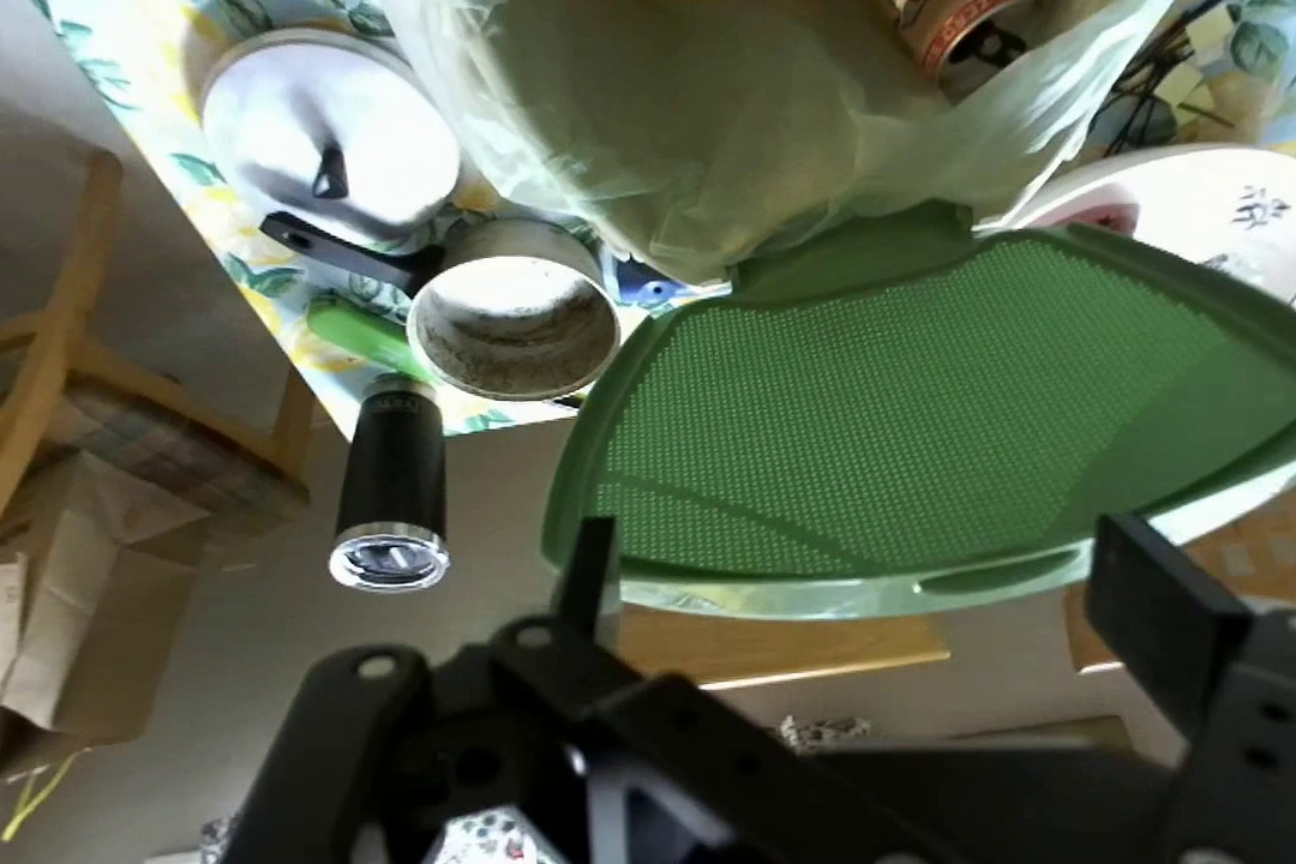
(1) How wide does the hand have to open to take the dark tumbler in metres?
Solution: Around 0.082 metres across.
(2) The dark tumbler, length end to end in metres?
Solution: I'd put the dark tumbler at 0.177 metres.
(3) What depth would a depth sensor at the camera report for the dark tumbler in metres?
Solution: It's about 0.738 metres away.
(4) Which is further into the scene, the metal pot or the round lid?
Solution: The metal pot is deeper.
